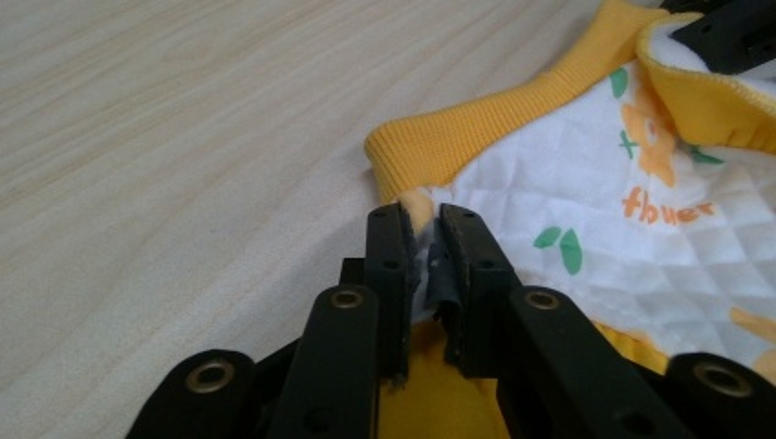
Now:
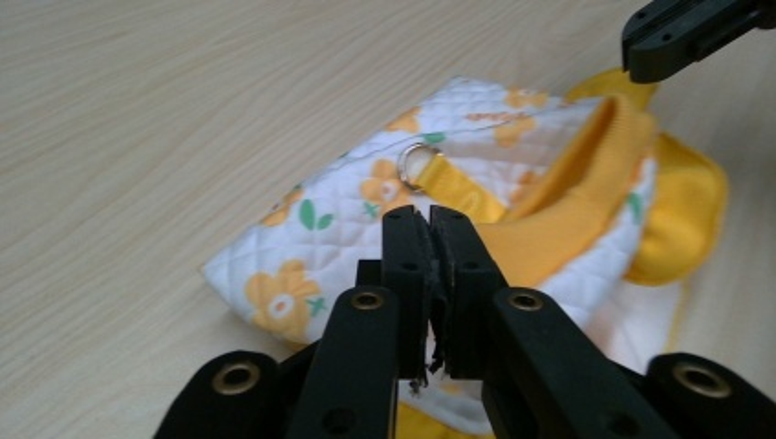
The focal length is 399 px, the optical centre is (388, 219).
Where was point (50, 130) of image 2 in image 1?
[69, 125]
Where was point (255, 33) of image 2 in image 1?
out of view
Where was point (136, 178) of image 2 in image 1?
[216, 259]
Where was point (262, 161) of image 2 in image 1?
hidden
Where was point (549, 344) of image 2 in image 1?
on the gripper
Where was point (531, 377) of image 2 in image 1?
on the gripper
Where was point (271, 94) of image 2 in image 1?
[454, 87]
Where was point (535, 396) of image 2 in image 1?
on the gripper
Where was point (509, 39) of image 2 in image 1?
out of view
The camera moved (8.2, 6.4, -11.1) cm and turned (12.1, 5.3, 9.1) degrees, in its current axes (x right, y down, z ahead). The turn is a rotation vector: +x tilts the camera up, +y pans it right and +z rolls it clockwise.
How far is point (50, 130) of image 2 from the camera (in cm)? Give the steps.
Match in image 1: (69, 125)
Lens distortion: small
With the camera's turn undone = (69, 125) rotated by (-12.1, -5.3, -9.1) degrees = (4, 264)
Shift in y = 264 - 130 = 134 px
Pixels from centre = 264 - 219 = 45 px
Depth = (focal length × move down - pixels from centre × move ahead) / shift = (399 × 6.4 - 45 × (-11.1)) / 134 = (2553.6 - (-499.5)) / 134 = 3053.1 / 134 = 22.8 cm
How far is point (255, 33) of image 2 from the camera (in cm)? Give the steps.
Match in image 1: out of view, so can't triangulate
Depth ≈ 30.1 cm
